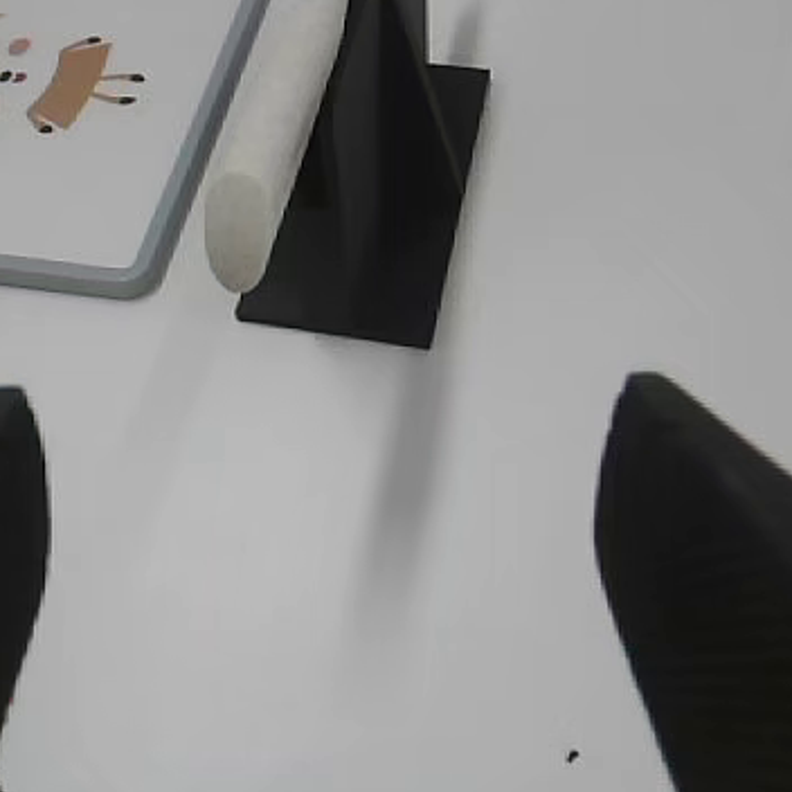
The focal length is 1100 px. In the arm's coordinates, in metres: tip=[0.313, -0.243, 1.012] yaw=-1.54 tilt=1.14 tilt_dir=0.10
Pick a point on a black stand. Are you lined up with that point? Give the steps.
Black stand: at (390, 192)
Spot straight below the gripper: below the picture
Error right in the picture: about 0.000 m
Error up in the picture: about 0.242 m
Picture right, in the arm's axes = (cos(yaw), sin(yaw)) = (cos(-1.54), sin(-1.54)) = (0.031, -1.000)
Picture up, in the arm's axes = (-sin(yaw), cos(yaw)) = (1.000, 0.031)
Move = error right * picture right + error up * picture up = 0.000 * (0.031, -1.000) + 0.242 * (1.000, 0.031) = (0.242, 0.008) m
Goal = tip + move = (0.313, -0.243) + (0.242, 0.008) = (0.555, -0.235) m
Distance to move = sqrt(0.242^2 + 0.008^2) = 0.242 m
Lined up (within 0.02 m)? 0.242 >= 0.02, so no
